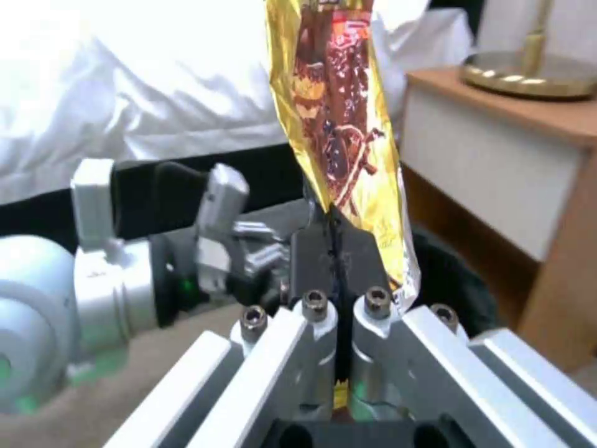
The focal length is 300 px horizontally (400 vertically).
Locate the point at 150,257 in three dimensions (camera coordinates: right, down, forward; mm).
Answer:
(-142, 24, 289)

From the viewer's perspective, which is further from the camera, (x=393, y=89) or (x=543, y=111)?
(x=393, y=89)

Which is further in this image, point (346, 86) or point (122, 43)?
point (122, 43)

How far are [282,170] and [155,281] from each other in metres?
0.526

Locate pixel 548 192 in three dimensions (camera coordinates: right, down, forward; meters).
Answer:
(0.378, -0.037, 0.452)

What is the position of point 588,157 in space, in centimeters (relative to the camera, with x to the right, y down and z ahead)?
(38.9, -6.8, 40.3)

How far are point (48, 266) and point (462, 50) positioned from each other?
96.2 cm

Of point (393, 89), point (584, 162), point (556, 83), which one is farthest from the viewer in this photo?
point (393, 89)

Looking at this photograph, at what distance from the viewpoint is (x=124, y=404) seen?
62.7cm

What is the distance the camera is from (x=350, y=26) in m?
0.154

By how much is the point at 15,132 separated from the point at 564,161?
84.0 cm

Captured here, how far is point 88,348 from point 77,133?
1.259ft

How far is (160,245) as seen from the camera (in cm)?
30.0

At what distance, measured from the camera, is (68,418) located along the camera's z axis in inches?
23.87

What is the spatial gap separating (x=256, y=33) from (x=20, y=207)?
0.526 meters

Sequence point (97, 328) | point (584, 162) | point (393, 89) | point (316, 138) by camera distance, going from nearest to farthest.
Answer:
point (316, 138), point (97, 328), point (584, 162), point (393, 89)

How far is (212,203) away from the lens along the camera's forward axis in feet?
0.961

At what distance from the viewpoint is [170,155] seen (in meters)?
0.612

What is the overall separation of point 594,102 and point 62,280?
759 millimetres

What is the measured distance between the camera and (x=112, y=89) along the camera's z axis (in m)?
0.528

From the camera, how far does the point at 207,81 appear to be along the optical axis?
0.569 meters

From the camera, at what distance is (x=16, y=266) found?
241 mm

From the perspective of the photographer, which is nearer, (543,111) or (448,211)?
(543,111)
